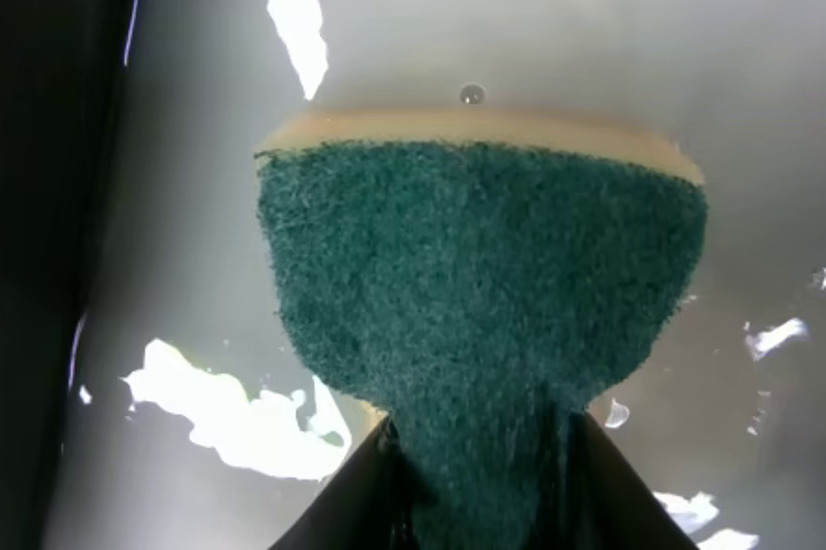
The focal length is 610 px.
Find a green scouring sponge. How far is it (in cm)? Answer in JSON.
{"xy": [486, 231], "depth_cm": 7.2}
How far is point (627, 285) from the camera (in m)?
0.077
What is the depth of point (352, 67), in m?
0.095
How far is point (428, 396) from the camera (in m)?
0.077
